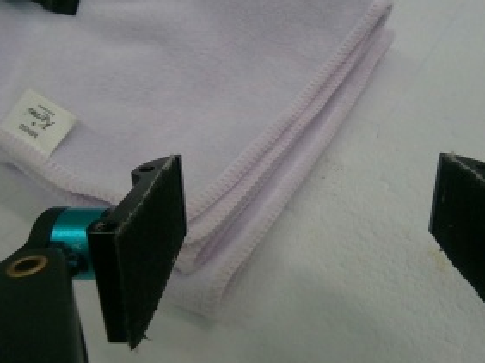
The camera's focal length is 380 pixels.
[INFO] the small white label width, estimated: 21 millimeters
